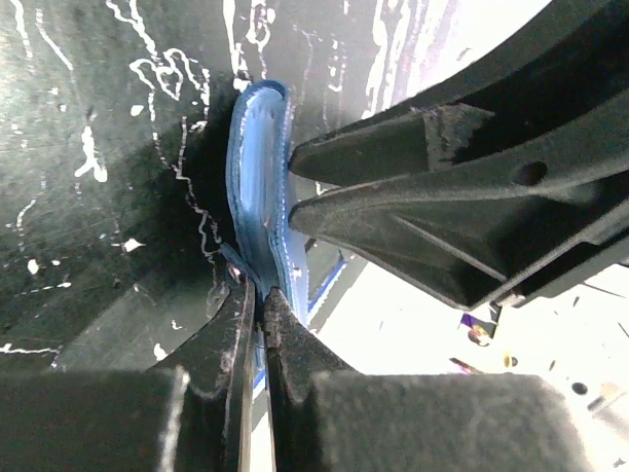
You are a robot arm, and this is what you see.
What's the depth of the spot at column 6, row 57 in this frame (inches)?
I'd estimate 3.3 in.
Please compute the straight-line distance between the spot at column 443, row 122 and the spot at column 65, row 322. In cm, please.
Close to 14.8 cm.
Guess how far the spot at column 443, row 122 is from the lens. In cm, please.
About 17.4 cm from the camera.
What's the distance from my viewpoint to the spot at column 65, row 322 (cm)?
I'd say 12.2 cm.
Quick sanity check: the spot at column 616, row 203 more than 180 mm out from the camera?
no
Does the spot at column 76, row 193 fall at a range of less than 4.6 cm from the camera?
no
